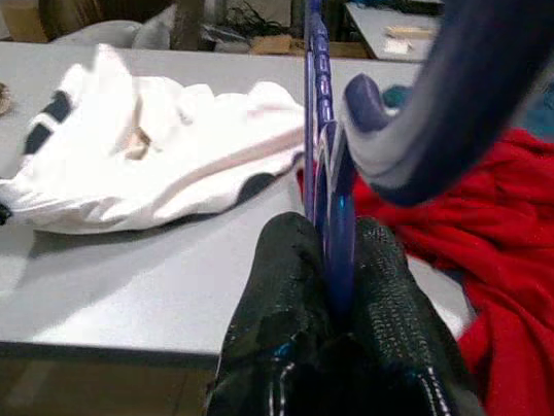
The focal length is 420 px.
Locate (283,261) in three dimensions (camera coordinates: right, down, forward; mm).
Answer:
(1, 9, 69)

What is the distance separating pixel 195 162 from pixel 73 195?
100 millimetres

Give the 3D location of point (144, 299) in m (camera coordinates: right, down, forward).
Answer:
(-0.089, 0.062, 0.288)

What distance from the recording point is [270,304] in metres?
0.061

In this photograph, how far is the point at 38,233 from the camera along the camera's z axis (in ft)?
1.119

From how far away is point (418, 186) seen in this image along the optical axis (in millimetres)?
54

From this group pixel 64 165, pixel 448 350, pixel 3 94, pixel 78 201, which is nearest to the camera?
pixel 448 350

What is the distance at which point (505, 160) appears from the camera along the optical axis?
0.338m

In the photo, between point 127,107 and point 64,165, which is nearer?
point 64,165

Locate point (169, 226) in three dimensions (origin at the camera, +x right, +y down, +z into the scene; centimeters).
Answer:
(-8.9, 1.5, 35.3)

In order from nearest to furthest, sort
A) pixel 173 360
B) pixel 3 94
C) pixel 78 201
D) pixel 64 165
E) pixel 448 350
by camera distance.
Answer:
1. pixel 448 350
2. pixel 173 360
3. pixel 78 201
4. pixel 64 165
5. pixel 3 94

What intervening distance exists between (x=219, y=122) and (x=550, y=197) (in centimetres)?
29.4

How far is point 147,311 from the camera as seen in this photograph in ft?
0.916

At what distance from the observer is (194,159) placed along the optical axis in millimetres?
380

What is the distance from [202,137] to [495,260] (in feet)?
0.880

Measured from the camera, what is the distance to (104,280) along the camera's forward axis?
301 mm

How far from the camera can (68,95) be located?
1.543ft

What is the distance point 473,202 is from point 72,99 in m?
0.418

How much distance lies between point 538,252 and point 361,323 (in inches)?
11.63

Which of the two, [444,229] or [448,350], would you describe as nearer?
[448,350]

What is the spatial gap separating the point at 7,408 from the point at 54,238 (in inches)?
32.59

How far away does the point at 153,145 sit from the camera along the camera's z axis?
1.372ft

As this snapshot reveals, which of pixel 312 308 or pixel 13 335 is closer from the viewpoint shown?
pixel 312 308
